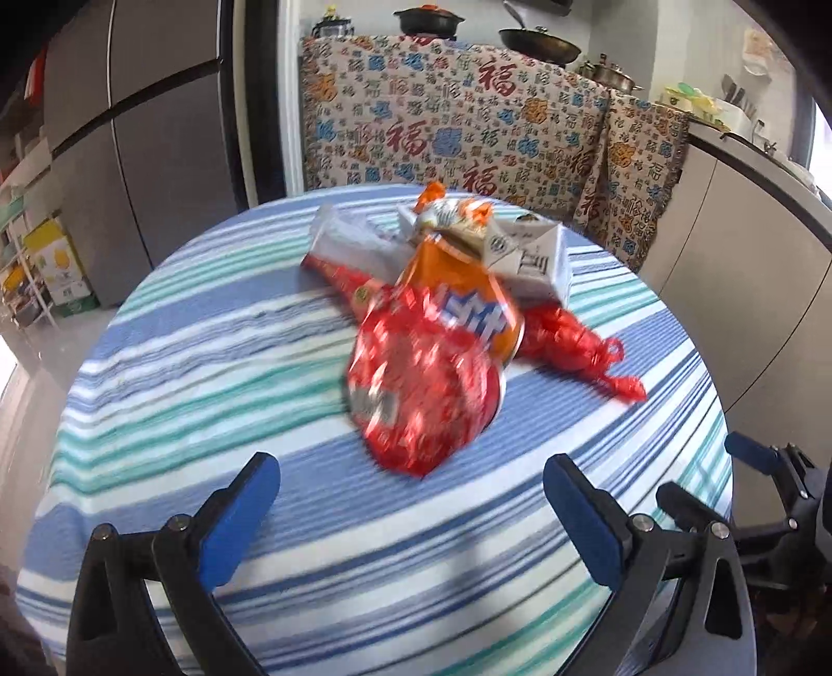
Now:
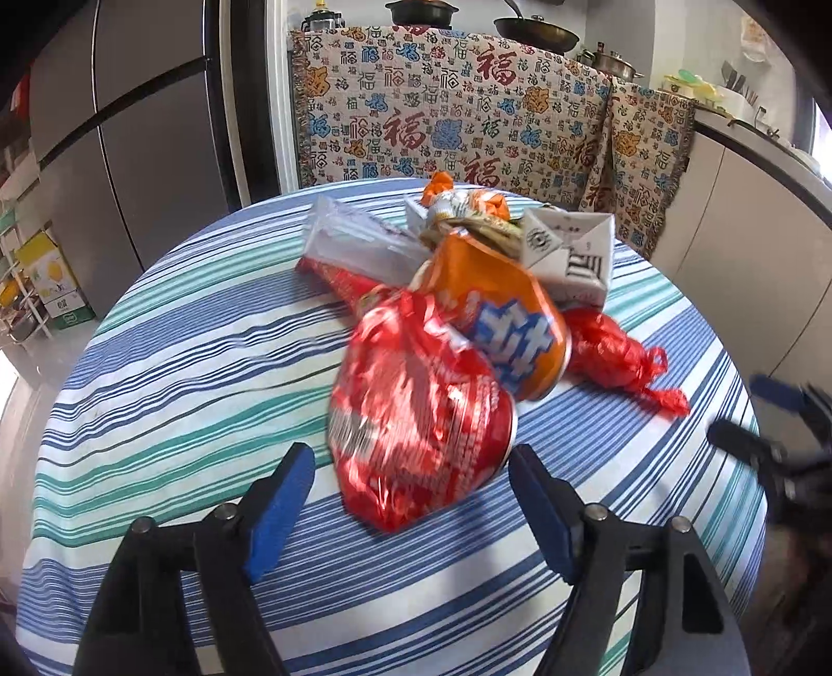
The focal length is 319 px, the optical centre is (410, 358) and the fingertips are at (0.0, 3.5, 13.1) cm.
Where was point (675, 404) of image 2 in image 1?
[630, 390]
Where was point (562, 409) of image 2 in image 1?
[522, 387]
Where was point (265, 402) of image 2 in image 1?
[274, 372]
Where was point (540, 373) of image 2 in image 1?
[496, 350]
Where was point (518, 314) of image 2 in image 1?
[478, 303]
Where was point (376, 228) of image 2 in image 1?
[370, 232]
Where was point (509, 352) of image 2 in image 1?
[471, 332]
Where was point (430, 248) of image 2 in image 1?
[417, 250]
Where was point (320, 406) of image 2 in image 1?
[321, 374]
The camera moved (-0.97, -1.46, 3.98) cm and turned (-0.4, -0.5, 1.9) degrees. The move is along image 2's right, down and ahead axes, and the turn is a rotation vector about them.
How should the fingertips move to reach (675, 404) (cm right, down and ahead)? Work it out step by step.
Match in image 1: (630, 390)
Lens distortion: too large to triangulate
Depth ≈ 16.3 cm
Right of the camera ≈ 18.4 cm
Down from the camera ≈ 3.2 cm
Offset = (right, down, depth) - fingertips = (18.4, 3.2, 16.3) - (0.0, 3.5, 13.1) = (18.4, -0.3, 3.2) cm
If I closed now, would that point be between the fingertips? no
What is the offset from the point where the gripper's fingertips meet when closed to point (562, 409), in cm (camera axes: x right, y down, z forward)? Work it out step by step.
Match in image 1: (522, 387)
Lens distortion: too large to triangulate
Depth ≈ 17.5 cm
Right of the camera ≈ 9.2 cm
Down from the camera ≈ 3.1 cm
Offset = (right, down, depth) - fingertips = (9.2, 3.1, 17.5) - (0.0, 3.5, 13.1) = (9.2, -0.4, 4.4) cm
If I closed now, would that point be between the fingertips? no
